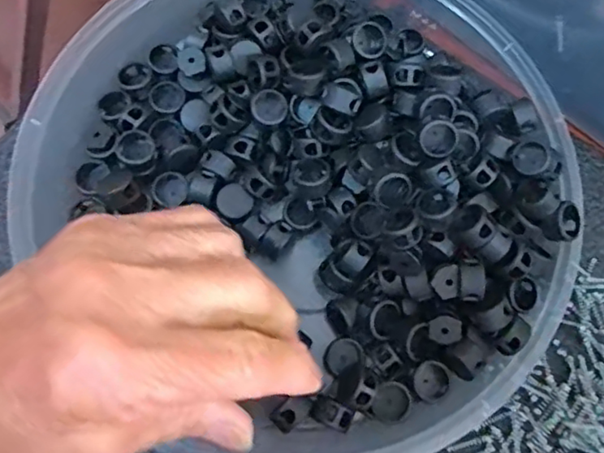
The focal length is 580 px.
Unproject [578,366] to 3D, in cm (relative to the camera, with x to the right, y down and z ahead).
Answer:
(12.6, 6.4, 26.2)

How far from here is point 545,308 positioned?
24.2 cm

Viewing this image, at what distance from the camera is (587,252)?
280 mm

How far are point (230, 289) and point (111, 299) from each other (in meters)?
0.036

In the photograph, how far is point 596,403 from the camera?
25.9 centimetres

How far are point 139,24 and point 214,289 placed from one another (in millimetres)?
155

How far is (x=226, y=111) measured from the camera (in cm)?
26.4

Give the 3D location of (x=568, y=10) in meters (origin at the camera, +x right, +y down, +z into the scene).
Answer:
(0.118, -0.096, 0.242)

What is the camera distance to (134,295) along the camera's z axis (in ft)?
0.558

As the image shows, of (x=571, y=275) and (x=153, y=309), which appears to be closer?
(x=153, y=309)

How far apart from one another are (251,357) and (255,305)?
0.80 inches

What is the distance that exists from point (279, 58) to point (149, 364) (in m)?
0.160

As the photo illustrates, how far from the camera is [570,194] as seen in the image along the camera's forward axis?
253 millimetres

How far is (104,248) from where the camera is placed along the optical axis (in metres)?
0.178

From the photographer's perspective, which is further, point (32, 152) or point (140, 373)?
point (32, 152)

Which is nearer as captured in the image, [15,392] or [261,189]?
[15,392]

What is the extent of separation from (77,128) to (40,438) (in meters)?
0.149

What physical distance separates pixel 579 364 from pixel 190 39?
0.237 metres

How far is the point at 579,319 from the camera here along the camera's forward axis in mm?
267

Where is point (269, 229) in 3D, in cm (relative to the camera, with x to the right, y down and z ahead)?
(-1.4, 0.1, 26.1)

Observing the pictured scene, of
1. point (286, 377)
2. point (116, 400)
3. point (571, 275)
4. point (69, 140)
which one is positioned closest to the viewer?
point (116, 400)

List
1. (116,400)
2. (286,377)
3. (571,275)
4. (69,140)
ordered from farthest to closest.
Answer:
(69,140) > (571,275) > (286,377) > (116,400)

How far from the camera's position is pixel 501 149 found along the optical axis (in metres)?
0.256
